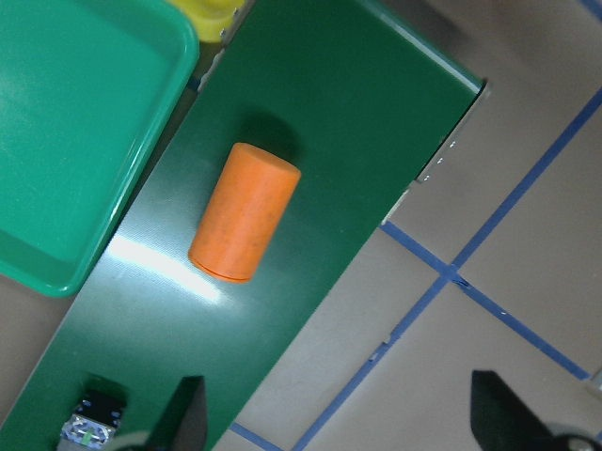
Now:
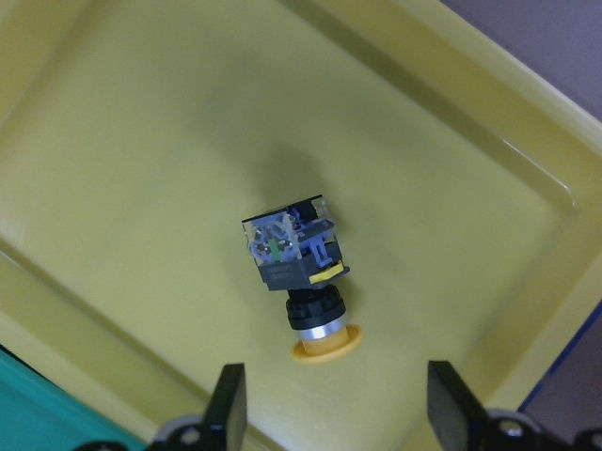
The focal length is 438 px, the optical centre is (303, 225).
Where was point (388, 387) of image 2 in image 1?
out of view
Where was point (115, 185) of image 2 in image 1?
out of view
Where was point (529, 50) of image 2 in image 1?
out of view
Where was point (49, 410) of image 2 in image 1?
out of view
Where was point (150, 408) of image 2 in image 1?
out of view
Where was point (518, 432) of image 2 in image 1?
on the gripper
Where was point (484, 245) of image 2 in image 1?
out of view
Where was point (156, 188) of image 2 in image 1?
out of view
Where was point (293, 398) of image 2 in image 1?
out of view
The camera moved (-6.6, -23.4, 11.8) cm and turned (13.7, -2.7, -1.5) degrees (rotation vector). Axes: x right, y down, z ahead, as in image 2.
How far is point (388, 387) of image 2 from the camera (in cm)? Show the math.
In image 1: out of view, so can't triangulate
Estimated depth ≈ 24.3 cm
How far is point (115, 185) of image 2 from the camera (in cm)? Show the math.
In image 1: out of view, so can't triangulate
Estimated depth ≈ 24.3 cm
